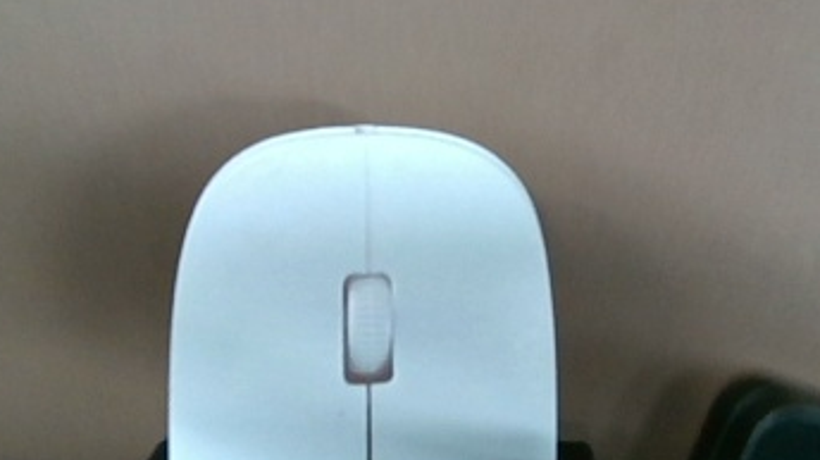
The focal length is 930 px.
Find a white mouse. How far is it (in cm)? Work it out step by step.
Position in the image: (361, 377)
Opposite edges: (170, 413), (556, 413)
Span in the image = 556 − 170 = 386 px
Actual span ≈ 5.6 cm
Depth = focal length × actual span / span in the image = 930 × 5.6 / 386 = 13.5 cm
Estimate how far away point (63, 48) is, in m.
0.155
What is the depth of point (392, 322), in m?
0.133
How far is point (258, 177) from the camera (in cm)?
13.5
